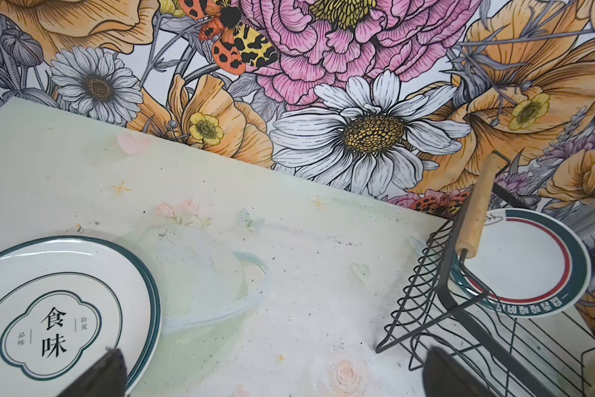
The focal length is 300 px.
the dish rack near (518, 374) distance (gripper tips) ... 31.8 cm
